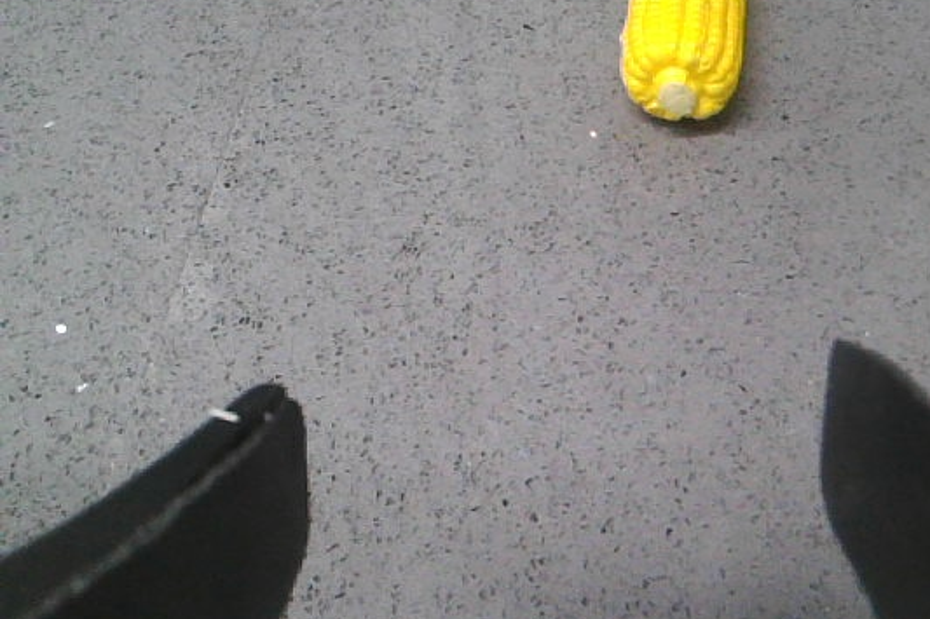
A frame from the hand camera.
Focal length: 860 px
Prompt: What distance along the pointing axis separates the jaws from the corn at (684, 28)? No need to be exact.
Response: roughly 25 centimeters

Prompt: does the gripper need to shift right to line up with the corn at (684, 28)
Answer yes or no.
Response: yes

